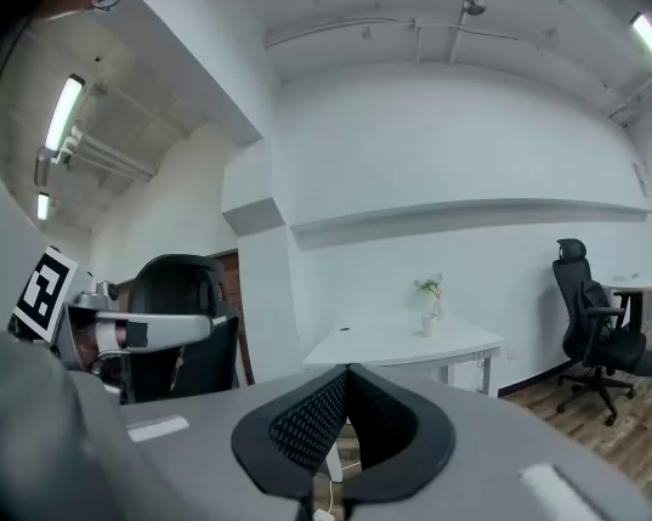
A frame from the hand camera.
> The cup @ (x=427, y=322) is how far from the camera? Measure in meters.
Maybe 0.698 m.
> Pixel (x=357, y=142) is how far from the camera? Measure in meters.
Maybe 1.172 m.
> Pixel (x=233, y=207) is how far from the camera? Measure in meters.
Maybe 1.146 m.
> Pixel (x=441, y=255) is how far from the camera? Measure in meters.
Maybe 1.078 m.
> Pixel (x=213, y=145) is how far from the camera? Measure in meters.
Maybe 1.631 m.
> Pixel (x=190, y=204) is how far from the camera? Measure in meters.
Maybe 1.584 m.
